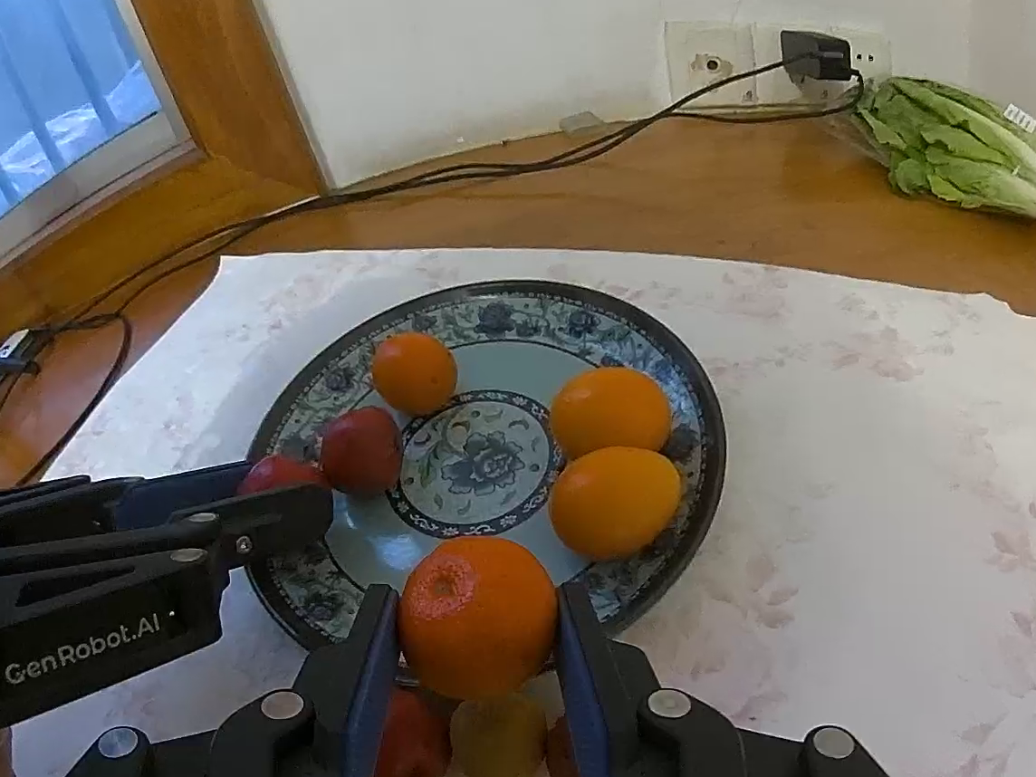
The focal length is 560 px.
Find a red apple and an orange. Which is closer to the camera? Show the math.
Red apple: pixel (359, 442), depth ≈ 18.7 cm
Orange: pixel (480, 606), depth ≈ 10.4 cm
Comparison: 10.4 < 18.7
Closer to the camera: orange
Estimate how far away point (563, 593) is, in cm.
10.9
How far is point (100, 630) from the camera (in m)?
0.08
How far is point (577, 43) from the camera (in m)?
0.38
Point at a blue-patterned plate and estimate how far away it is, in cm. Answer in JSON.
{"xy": [480, 466], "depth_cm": 20.1}
